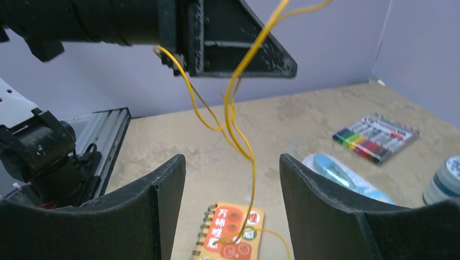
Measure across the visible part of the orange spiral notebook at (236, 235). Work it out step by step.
Real size ~ 8.2 cm
Endpoints: (201, 230), (259, 239)
Size in pixels = sqrt((259 - 201)**2 + (239 - 230)**2) = 59 px
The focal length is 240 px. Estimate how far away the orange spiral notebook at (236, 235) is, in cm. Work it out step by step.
Distance from the camera = focal length * real size / size in pixels = 240 * 8.2 / 59 = 33.4 cm
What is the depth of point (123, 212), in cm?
6.6
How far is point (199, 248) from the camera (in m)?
0.307
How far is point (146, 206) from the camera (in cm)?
8.3
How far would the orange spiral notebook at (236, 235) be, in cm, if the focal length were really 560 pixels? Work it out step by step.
Distance from the camera = focal length * real size / size in pixels = 560 * 8.2 / 59 = 77.8 cm
